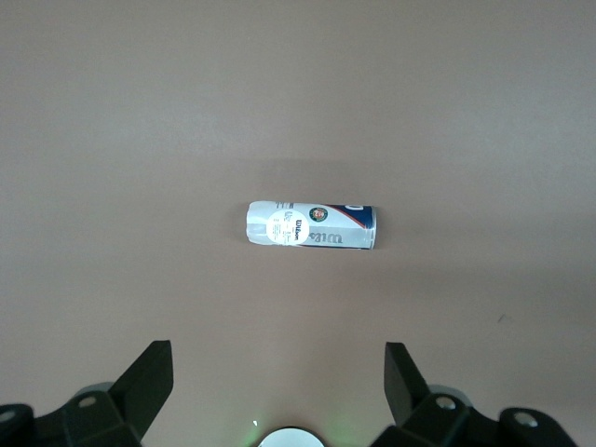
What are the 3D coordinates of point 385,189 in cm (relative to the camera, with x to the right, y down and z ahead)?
(15.0, -6.8, 64.3)

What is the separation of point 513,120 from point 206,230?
0.575 m

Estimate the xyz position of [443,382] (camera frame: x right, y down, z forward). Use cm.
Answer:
(27.7, 30.1, 69.6)

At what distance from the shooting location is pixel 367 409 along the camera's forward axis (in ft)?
2.328

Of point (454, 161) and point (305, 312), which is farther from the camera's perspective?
point (305, 312)

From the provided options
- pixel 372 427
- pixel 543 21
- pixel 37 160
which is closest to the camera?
pixel 543 21

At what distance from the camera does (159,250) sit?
671mm

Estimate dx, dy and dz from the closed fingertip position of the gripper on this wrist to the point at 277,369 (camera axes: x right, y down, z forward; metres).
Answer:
(-0.036, 0.214, 0.537)

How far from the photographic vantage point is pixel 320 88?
618mm

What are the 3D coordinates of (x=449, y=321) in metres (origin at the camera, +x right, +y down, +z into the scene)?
(0.280, 0.178, 0.677)

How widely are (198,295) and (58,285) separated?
274mm

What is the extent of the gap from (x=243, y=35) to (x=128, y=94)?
0.225 meters

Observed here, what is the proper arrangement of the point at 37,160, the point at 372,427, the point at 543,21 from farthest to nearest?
1. the point at 372,427
2. the point at 37,160
3. the point at 543,21

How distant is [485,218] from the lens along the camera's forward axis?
645 mm

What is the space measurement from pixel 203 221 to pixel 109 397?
0.569 metres

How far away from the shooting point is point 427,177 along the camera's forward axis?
0.637 meters

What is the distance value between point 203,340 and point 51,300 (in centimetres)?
30.4

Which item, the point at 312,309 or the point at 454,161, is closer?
the point at 454,161

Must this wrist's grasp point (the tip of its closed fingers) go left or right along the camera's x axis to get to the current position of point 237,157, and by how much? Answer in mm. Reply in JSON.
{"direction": "left", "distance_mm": 103}

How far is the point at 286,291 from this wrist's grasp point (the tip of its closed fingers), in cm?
51.7

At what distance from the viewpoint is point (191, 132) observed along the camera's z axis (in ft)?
2.088

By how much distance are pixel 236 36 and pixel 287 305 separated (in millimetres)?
485

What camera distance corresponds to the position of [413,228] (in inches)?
25.69

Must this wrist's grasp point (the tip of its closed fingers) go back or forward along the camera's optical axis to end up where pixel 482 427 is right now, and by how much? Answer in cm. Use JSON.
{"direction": "back", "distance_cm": 6.2}

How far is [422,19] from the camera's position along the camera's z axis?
1.955 ft

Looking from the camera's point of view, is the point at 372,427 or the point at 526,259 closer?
the point at 526,259

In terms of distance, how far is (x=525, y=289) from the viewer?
2.177 ft
